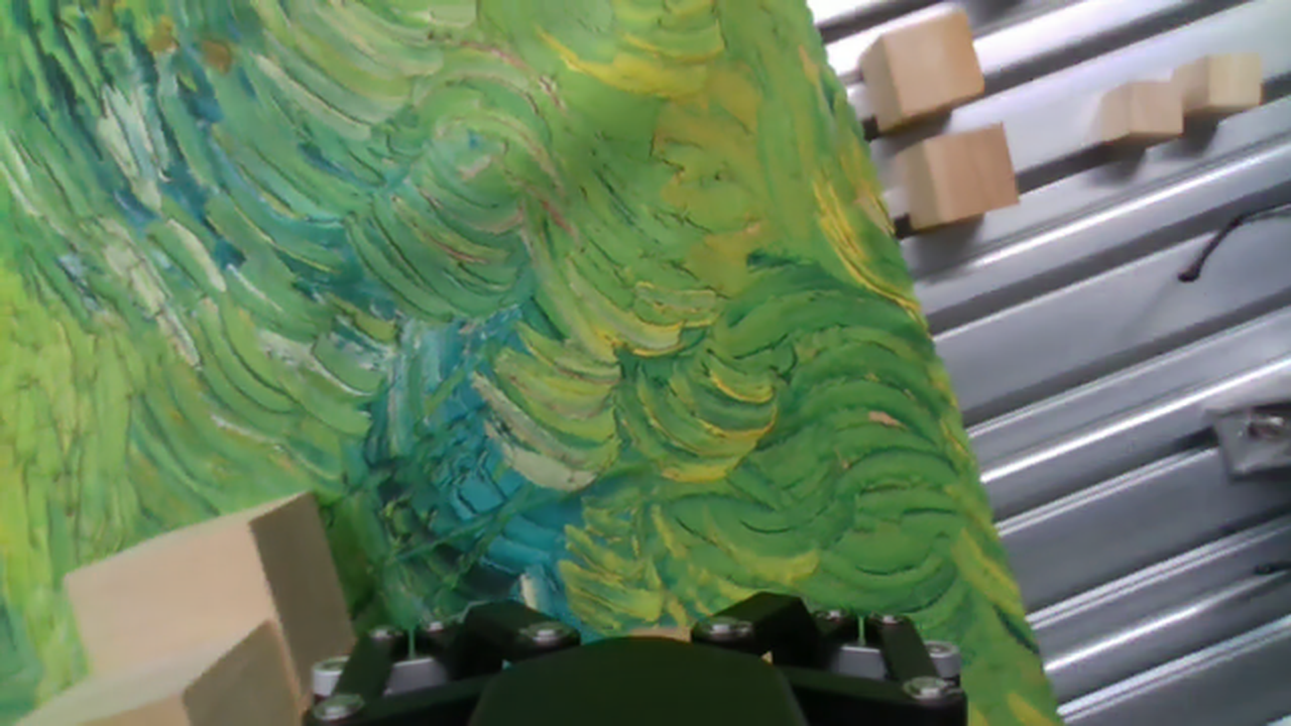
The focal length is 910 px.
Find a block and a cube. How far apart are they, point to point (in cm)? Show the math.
Block: pixel (920, 69), depth ≈ 32.1 cm
Cube: pixel (957, 168), depth ≈ 32.3 cm
Gap across the image ≈ 3.7 cm
Depth gap = 32.3 − 32.1 = 0.2 cm
Straight-line distance = √(gap across the image² + depth gap²) = √(3.7² + 0.2²) = 3.7 cm
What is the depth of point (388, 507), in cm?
34.4
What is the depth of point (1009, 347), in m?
0.355
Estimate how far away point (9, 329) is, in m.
0.337
